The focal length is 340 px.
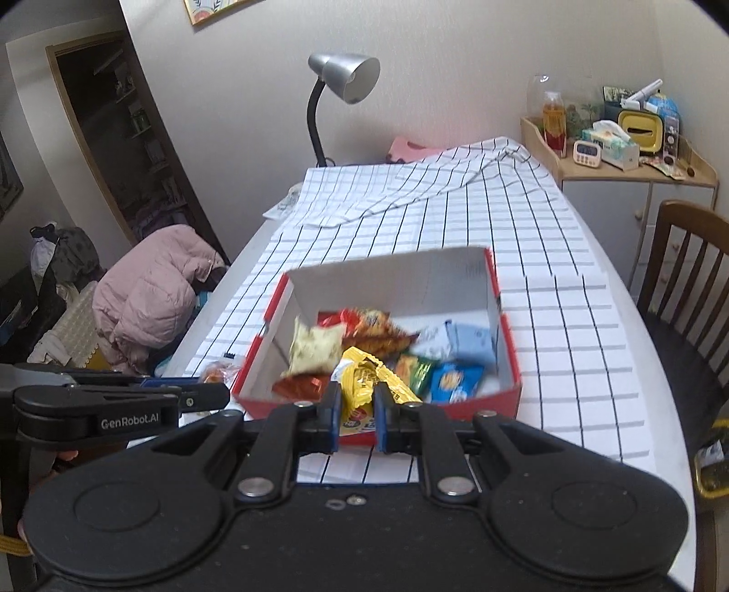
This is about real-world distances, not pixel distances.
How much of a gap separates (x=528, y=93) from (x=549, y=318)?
77.3 cm

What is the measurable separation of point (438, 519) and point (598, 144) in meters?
1.01

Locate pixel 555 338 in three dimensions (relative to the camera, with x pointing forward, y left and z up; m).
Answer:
(0.398, -0.263, -0.038)

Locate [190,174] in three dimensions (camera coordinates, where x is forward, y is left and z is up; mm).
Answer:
(1203, 697, 562)

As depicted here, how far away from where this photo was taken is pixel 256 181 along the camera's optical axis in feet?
3.91

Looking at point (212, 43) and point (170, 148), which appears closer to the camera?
point (212, 43)

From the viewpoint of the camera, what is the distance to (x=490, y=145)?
798 millimetres

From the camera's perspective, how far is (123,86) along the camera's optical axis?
80.67 inches

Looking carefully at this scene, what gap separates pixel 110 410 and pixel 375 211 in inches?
28.73

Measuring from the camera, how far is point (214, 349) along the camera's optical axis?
560 millimetres

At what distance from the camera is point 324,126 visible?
1.02m

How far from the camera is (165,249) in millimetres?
1077

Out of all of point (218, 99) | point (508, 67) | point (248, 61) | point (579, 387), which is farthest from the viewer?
point (218, 99)

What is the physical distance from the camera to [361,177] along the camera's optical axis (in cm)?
91.0

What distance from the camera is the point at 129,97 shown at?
7.078ft

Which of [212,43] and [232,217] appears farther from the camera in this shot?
[232,217]

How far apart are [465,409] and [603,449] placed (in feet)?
0.61

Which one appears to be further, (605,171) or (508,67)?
(508,67)

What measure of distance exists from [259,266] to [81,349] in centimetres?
150.4

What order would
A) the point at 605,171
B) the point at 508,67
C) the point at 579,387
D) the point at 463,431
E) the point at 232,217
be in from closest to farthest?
the point at 463,431
the point at 579,387
the point at 605,171
the point at 508,67
the point at 232,217

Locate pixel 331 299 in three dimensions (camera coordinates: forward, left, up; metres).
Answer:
(0.498, 0.039, 0.015)

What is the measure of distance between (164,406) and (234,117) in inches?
47.21

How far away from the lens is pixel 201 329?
616 millimetres
